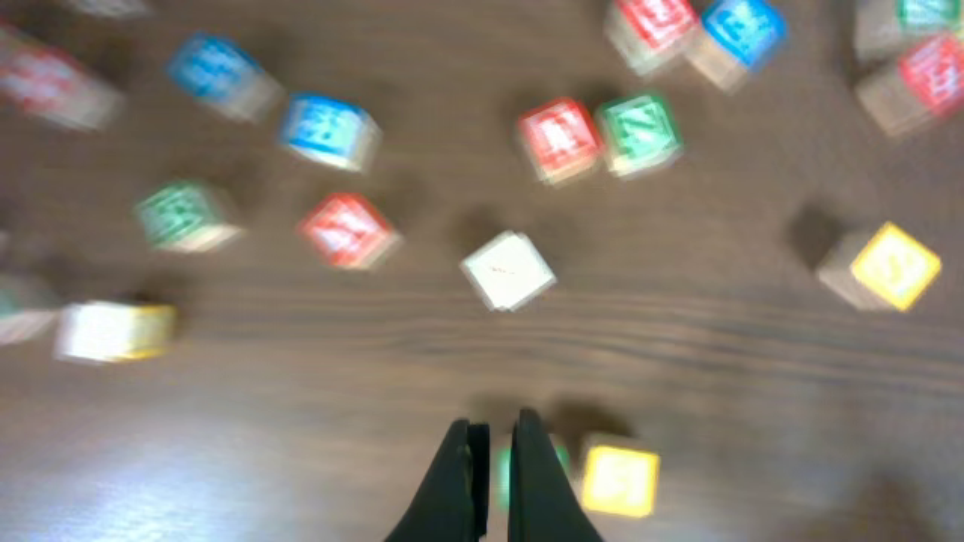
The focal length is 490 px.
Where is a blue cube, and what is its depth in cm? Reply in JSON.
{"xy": [329, 133], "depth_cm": 27.1}
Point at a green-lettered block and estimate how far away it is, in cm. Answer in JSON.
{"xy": [640, 133], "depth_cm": 25.8}
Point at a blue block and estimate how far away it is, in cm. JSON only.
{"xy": [744, 24], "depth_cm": 25.7}
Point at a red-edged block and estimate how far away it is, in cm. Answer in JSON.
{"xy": [561, 137], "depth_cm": 26.0}
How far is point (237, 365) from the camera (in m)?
0.296
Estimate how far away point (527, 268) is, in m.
0.256
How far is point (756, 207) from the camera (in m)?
0.278
